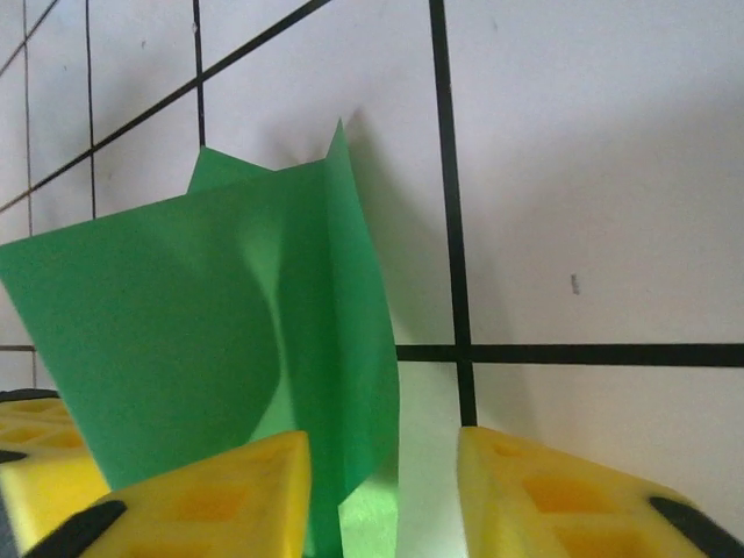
- TCP lateral offset to the green paper at pixel 200,322: left by 3.9 cm
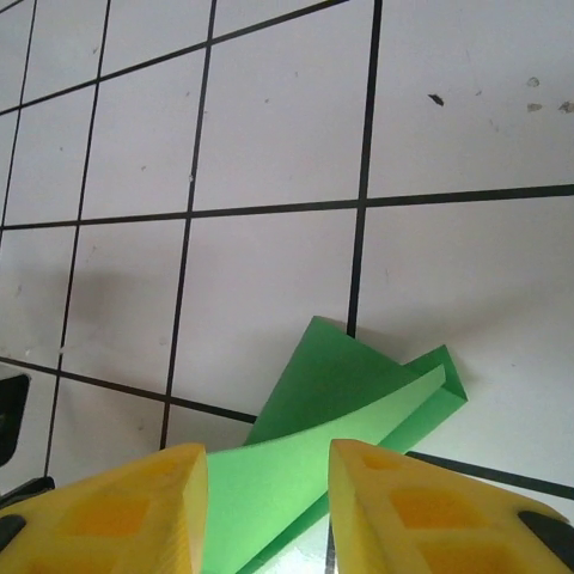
- TCP lateral offset to the paper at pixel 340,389: right by 3.2 cm
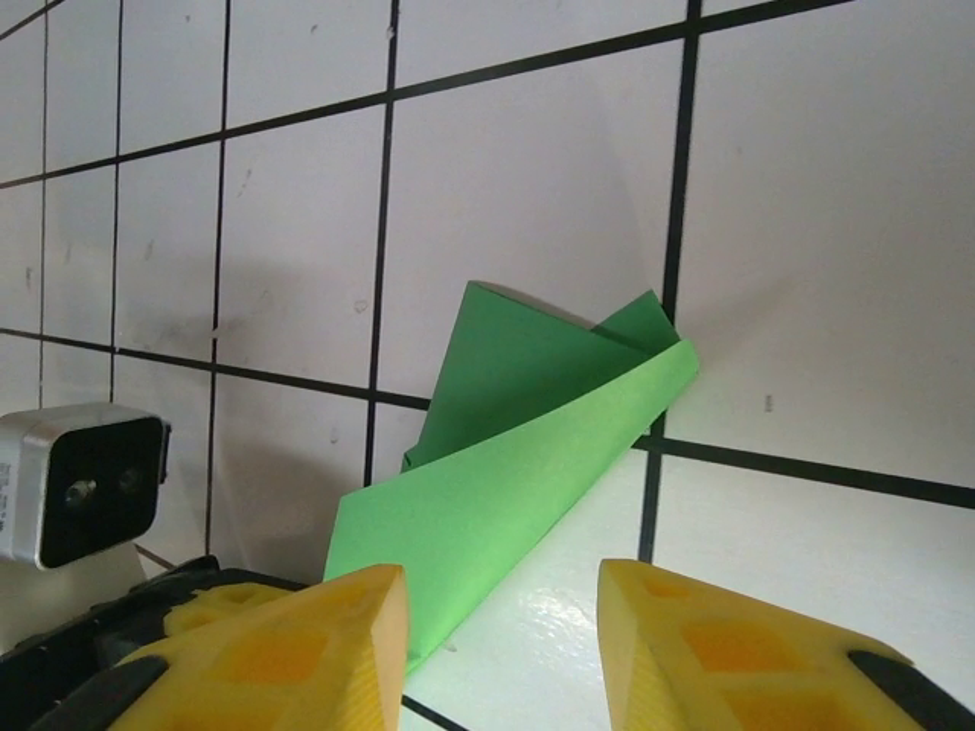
- TCP lateral offset to the green paper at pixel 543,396: right by 1.3 cm
